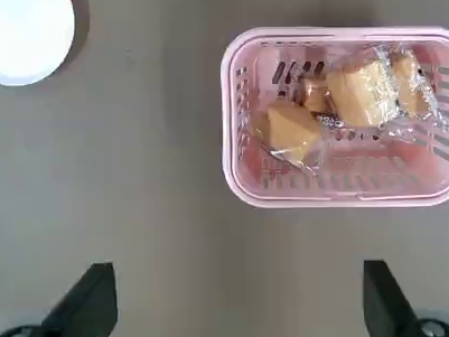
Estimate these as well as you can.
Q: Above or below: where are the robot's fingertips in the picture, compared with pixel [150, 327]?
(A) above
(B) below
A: (A)
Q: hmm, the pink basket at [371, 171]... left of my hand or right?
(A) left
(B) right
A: (B)
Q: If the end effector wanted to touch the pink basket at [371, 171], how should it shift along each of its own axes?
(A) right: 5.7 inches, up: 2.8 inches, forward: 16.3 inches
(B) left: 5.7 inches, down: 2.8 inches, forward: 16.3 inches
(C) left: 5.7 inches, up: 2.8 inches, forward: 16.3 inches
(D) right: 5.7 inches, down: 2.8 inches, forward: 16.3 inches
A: (D)
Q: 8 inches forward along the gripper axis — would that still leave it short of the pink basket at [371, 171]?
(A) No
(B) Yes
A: (B)
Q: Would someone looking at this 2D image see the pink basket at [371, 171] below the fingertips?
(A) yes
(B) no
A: (B)
